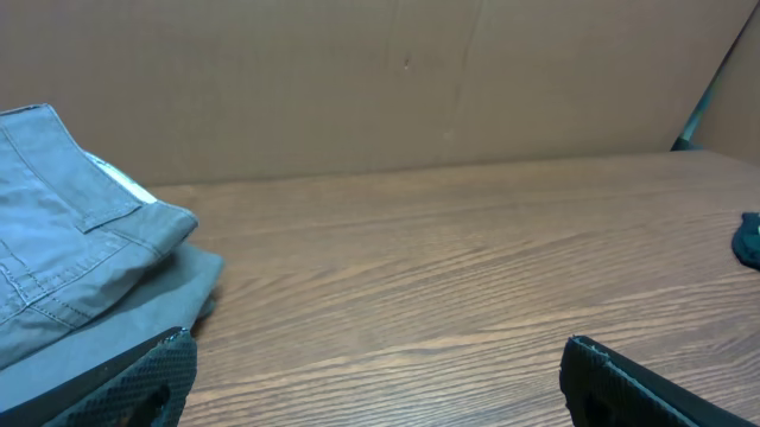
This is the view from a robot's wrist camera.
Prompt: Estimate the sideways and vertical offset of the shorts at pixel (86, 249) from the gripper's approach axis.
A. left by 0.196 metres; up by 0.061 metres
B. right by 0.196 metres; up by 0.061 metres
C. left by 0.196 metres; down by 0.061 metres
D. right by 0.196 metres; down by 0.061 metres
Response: C. left by 0.196 metres; down by 0.061 metres

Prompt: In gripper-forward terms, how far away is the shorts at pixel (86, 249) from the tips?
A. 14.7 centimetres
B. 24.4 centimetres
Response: A. 14.7 centimetres

